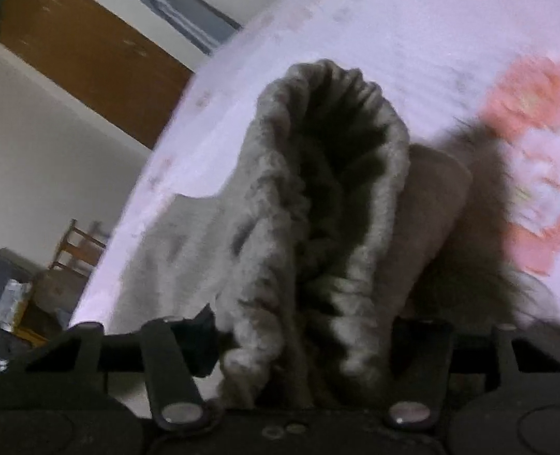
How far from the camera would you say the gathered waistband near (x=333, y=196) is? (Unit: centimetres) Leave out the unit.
12
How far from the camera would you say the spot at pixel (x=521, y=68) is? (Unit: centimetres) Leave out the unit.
17
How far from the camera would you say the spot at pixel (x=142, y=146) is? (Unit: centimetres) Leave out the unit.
262
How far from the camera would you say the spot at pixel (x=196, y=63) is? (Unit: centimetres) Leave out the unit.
196
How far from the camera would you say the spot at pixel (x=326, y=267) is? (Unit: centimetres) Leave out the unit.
11
